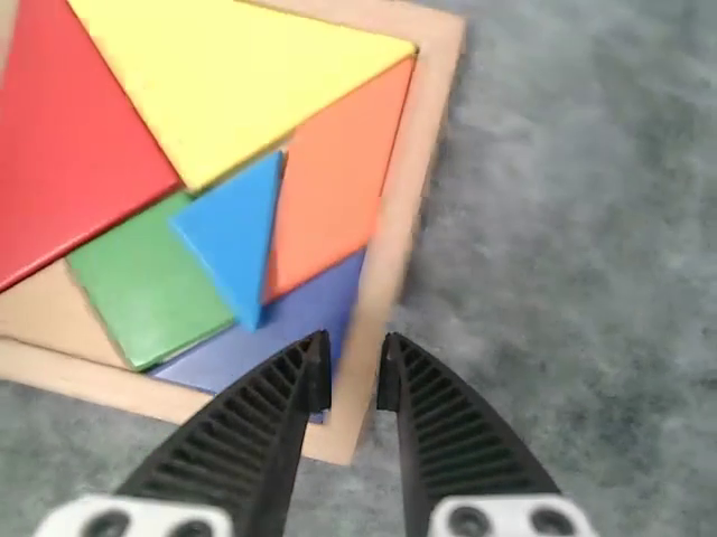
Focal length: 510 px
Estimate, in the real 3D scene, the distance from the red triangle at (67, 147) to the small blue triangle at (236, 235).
5cm
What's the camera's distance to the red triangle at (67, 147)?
13cm
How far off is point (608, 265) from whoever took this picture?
15cm
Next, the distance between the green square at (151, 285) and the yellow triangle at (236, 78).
6cm
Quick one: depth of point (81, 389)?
14cm
